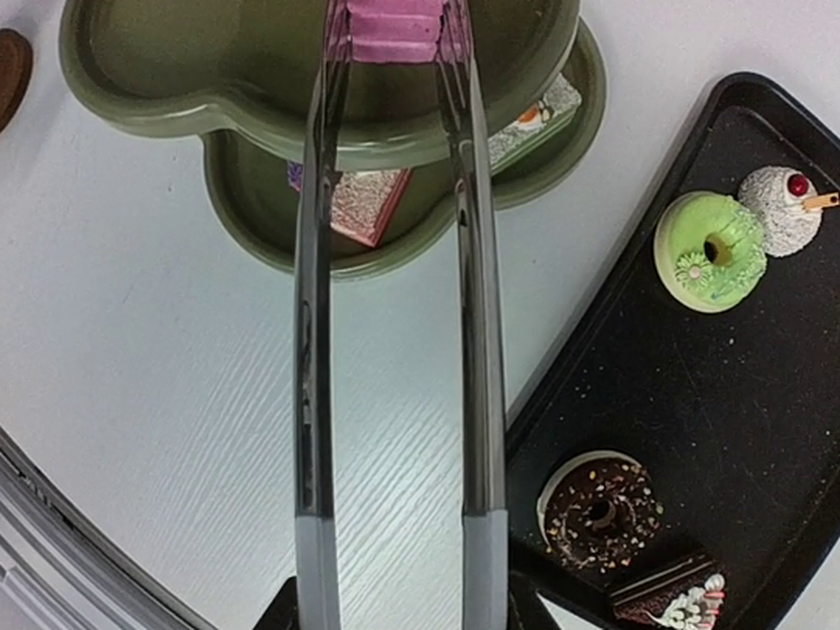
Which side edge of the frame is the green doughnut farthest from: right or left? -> left
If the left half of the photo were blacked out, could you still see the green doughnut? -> yes
